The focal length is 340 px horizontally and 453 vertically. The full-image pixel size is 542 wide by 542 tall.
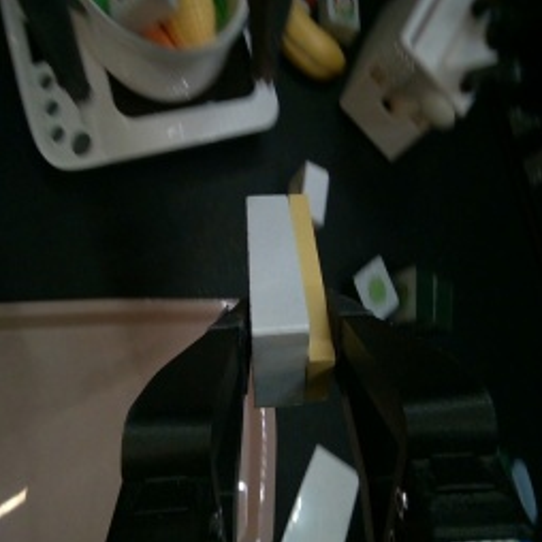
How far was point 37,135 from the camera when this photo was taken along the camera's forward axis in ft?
0.74

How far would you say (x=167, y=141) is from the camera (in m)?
0.26

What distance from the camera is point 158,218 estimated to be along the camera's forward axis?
26.5 centimetres

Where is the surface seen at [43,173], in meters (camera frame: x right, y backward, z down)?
(-0.163, -0.238, -0.052)

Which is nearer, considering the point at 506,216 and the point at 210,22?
the point at 210,22

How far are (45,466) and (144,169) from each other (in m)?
0.17

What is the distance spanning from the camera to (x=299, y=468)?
273mm

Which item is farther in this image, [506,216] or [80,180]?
[506,216]

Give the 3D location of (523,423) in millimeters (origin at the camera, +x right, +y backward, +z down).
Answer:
(291, -381, 132)

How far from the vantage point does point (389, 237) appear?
348 millimetres

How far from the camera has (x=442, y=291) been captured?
30.5 centimetres

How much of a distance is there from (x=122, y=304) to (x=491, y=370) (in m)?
0.39

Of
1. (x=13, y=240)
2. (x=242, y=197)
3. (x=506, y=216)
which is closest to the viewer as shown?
(x=13, y=240)

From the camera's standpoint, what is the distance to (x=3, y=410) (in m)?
0.21

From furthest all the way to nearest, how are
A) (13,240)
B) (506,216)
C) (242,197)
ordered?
(506,216) → (242,197) → (13,240)

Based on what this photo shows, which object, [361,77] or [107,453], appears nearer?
[107,453]

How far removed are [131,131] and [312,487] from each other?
0.25 m

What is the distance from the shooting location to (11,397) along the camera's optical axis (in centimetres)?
21.4

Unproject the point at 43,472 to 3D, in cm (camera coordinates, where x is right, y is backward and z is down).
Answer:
(-14.5, -21.3, 9.7)

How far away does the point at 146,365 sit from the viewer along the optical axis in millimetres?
246

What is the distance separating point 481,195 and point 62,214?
44.6 cm

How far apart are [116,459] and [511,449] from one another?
39.6 cm

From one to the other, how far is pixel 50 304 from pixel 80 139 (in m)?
0.09
